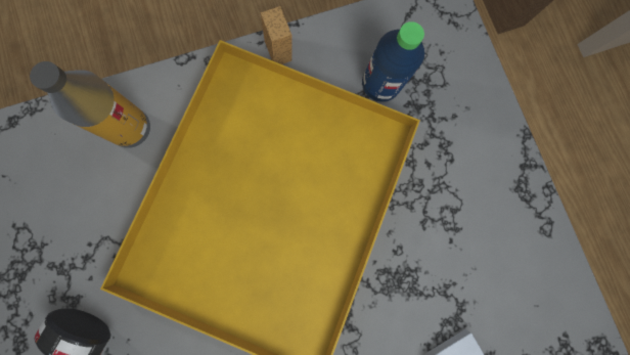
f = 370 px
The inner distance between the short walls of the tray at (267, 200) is 39.6 centimetres.
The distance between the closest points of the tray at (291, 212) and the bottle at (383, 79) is 1.7 centimetres.
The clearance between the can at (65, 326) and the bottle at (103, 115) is 24.0 centimetres.
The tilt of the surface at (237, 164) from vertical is 90°.
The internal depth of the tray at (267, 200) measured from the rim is 3.3 centimetres.
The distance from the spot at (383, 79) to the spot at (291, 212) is 23.7 centimetres.
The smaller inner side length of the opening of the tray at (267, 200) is 32.6 centimetres.
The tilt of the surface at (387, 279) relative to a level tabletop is 0°.
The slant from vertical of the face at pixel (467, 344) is 90°.
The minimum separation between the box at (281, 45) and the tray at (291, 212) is 0.6 centimetres.
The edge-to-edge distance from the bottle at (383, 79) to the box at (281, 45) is 11.9 centimetres.
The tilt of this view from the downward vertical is 9°.
